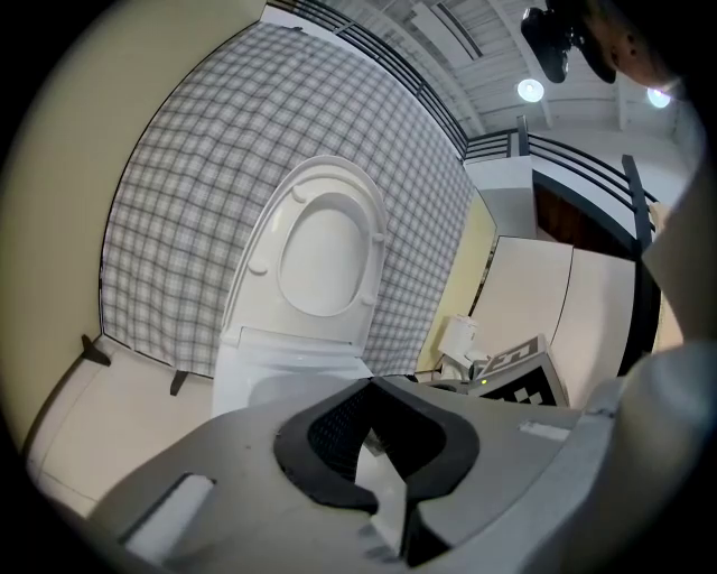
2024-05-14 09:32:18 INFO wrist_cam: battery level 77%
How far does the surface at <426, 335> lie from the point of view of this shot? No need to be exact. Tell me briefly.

About 125cm.

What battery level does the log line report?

The log line reports a battery level of 77%.

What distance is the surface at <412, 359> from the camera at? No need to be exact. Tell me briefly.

Around 124cm.

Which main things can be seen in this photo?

Toilet, checked panel, black railings, ceiling lights, gripper

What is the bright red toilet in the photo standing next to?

The toilet is white, not red.

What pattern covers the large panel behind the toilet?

It has a grey and white checked pattern.

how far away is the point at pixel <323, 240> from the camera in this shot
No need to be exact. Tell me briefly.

Roughly 45cm from the viewpoint.

